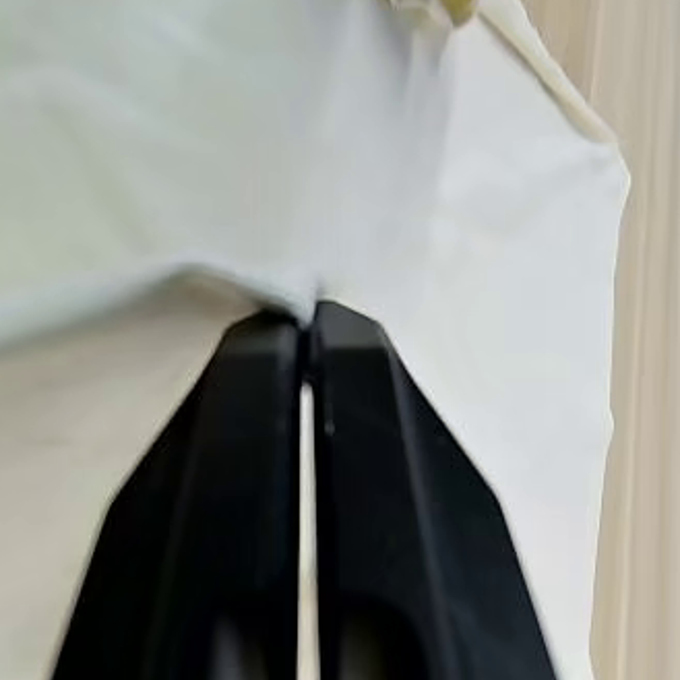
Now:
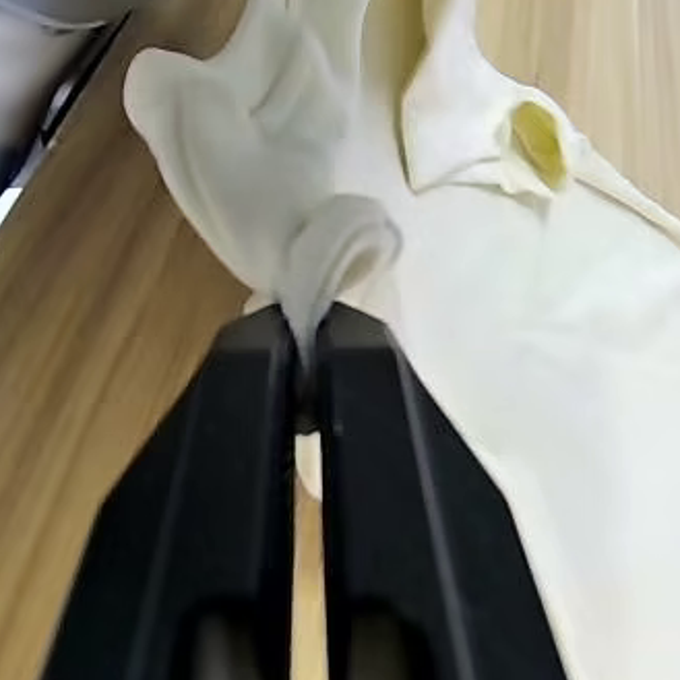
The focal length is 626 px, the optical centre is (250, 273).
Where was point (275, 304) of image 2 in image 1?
on the gripper
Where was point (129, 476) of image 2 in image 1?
on the gripper
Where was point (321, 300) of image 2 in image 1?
moved
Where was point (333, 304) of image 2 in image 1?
on the gripper
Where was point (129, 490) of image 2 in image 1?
on the gripper
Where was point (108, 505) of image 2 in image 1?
on the gripper
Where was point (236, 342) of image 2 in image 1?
on the gripper
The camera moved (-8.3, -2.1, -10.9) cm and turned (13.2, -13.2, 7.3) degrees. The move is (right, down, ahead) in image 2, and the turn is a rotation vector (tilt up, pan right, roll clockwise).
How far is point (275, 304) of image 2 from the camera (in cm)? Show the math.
Match in image 1: it moves with the camera, so can't triangulate
Depth ≈ 8.7 cm
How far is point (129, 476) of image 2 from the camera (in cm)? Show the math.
Match in image 1: it moves with the camera, so can't triangulate
Depth ≈ 6.7 cm
